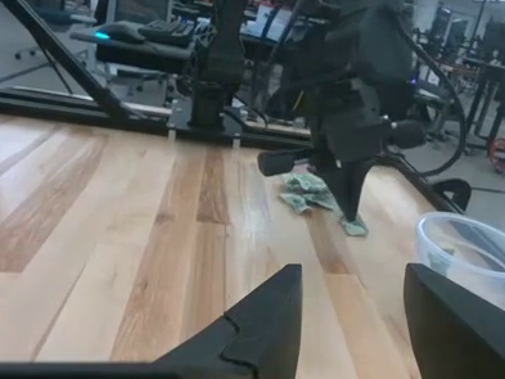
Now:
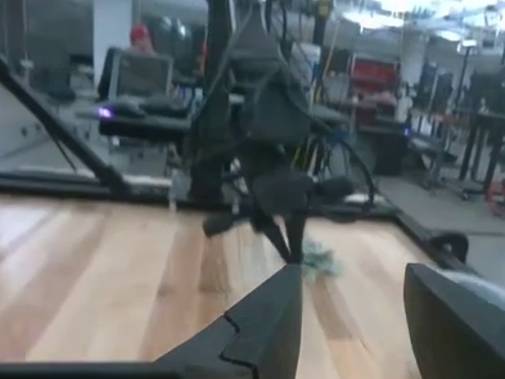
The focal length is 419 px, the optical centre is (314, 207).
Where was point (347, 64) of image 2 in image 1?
hidden
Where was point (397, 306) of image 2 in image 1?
[396, 246]
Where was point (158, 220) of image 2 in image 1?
[157, 148]
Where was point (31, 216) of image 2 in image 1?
[26, 136]
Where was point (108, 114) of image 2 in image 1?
[105, 38]
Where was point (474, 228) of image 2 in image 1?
[474, 183]
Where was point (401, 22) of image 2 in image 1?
out of view
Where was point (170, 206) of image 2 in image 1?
[169, 135]
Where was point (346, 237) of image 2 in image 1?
hidden
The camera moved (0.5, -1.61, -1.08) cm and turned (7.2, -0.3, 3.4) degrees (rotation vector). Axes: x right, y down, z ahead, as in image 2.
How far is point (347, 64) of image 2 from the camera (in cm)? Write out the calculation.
Same point in image 1: hidden, so can't triangulate
Depth by eye ~ 444.2 cm
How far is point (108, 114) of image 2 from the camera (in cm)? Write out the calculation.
Same point in image 1: (105, 38)
Lens distortion: small
Corrected for the turn = (105, 38) rotated by (-7.2, 0.3, -3.4) degrees = (108, 109)
Parallax in y = 109 - 114 = -5 px, too small to triangulate
Depth by eye ~ 113.2 cm
